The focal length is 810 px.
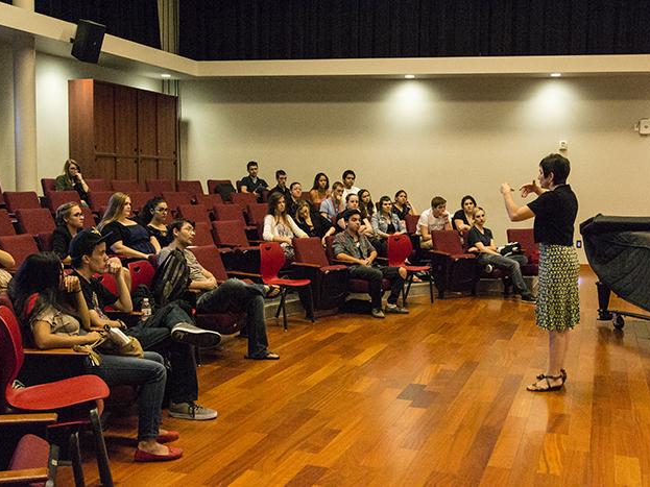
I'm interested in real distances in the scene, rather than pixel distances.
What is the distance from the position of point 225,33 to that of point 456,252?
6023mm

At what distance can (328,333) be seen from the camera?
665 centimetres

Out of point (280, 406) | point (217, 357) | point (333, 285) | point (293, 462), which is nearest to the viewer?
point (293, 462)

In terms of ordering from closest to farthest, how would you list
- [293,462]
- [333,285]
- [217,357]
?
[293,462] < [217,357] < [333,285]

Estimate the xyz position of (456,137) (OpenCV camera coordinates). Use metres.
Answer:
(2.03, -1.64, 12.49)

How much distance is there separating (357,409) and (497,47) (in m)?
8.62

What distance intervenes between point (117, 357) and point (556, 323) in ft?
8.42

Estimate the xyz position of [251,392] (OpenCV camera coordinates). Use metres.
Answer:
(-0.43, 0.88, 4.77)

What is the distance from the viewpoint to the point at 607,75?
11706 mm

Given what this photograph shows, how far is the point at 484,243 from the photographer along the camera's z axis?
29.5 ft

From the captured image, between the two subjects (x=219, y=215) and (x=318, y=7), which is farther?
(x=318, y=7)

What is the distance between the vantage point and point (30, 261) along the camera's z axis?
3359mm

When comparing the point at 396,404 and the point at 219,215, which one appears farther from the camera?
the point at 219,215

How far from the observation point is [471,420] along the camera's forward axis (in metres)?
4.29

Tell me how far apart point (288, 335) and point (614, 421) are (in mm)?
2869

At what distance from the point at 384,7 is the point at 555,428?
9.26m

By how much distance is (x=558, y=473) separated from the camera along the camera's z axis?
353cm

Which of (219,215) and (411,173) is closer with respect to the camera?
(219,215)

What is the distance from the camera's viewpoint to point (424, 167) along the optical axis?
12.7 m

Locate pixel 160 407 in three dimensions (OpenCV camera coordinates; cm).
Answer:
(-75, 75, 368)

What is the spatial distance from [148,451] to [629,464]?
7.13 ft

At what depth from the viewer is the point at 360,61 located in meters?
11.9

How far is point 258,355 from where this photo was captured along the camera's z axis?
5587 millimetres
